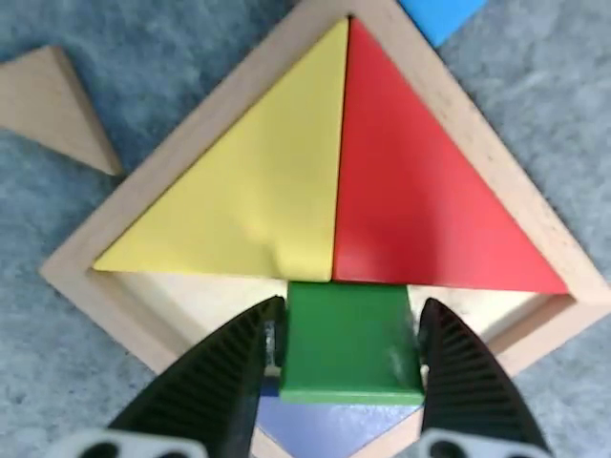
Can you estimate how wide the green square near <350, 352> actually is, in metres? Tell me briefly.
My estimate is 0.032 m.
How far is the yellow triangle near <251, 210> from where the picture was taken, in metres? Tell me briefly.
Close to 0.118 m.
